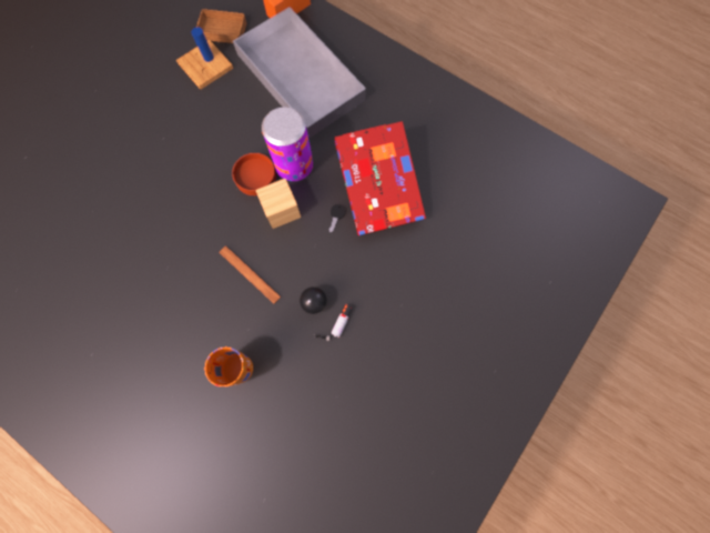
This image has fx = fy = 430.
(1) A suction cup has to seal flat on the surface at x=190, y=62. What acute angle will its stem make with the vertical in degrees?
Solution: 1°
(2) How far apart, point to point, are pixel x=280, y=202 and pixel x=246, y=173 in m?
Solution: 0.11 metres
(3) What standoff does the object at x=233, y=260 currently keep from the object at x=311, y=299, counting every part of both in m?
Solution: 0.04 metres
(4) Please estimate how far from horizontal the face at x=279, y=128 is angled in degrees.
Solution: 0°
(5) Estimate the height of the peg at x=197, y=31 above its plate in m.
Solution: 0.06 metres
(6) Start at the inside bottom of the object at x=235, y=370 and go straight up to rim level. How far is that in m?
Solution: 0.07 metres
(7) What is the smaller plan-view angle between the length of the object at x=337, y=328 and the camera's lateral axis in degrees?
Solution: 65°
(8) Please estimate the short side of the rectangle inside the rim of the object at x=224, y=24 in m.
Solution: 0.05 metres
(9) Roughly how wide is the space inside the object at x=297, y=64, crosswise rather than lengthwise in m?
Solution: 0.12 metres
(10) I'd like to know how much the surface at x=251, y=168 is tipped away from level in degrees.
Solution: 0°
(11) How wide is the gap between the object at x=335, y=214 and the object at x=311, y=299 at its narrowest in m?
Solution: 0.10 metres
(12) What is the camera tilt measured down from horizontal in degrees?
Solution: 74°
